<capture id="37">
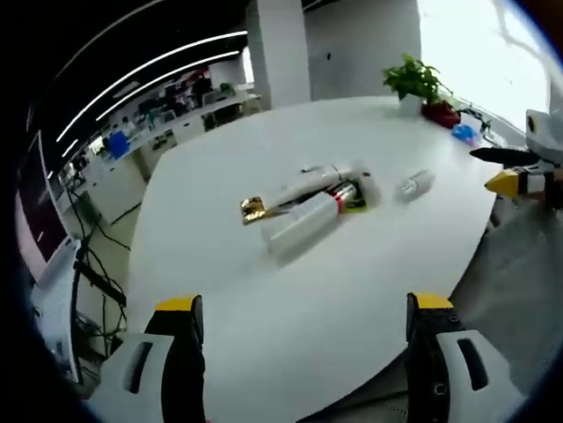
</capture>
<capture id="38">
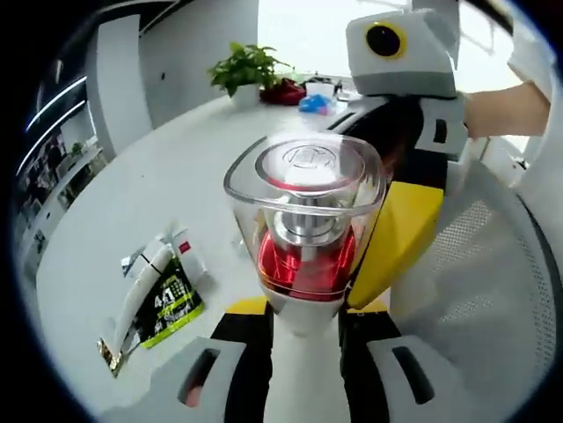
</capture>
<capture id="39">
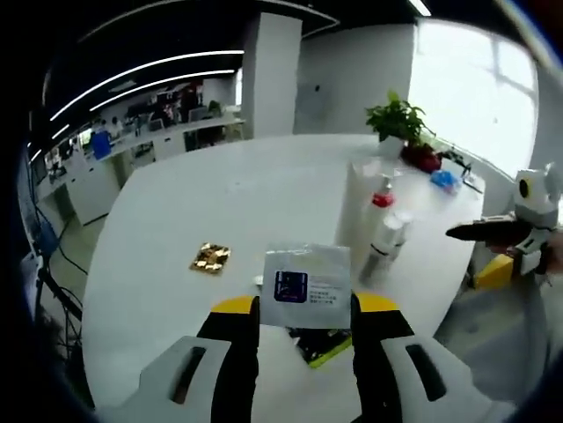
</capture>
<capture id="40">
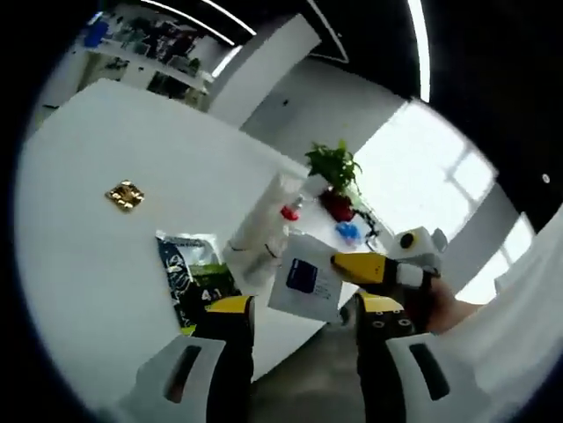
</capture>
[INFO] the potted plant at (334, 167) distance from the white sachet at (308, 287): 0.940 meters
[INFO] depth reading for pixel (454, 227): 1.794 meters
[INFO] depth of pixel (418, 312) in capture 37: 0.072 meters
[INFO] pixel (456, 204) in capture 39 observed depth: 0.546 meters
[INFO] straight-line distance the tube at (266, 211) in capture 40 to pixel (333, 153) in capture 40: 0.910 meters
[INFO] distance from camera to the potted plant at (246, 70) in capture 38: 0.600 meters
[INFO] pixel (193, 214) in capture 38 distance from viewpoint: 0.278 meters
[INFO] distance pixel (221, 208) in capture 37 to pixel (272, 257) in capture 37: 0.174 meters
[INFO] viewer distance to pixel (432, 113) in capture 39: 1.552 meters
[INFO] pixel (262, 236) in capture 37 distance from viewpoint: 0.297 meters
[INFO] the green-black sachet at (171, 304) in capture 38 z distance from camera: 0.168 meters
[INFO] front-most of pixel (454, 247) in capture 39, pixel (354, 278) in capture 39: pixel (354, 278) in capture 39
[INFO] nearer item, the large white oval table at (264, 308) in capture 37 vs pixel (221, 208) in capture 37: the large white oval table at (264, 308) in capture 37
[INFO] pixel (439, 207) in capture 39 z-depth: 0.507 meters
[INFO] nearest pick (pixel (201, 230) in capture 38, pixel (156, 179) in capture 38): pixel (201, 230) in capture 38
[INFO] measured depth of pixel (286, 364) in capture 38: 0.137 meters
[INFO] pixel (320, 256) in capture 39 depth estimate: 0.139 meters
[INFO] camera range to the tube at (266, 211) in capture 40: 0.268 meters
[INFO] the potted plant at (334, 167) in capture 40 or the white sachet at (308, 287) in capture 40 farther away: the potted plant
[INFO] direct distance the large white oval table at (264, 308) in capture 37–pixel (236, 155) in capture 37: 0.491 meters
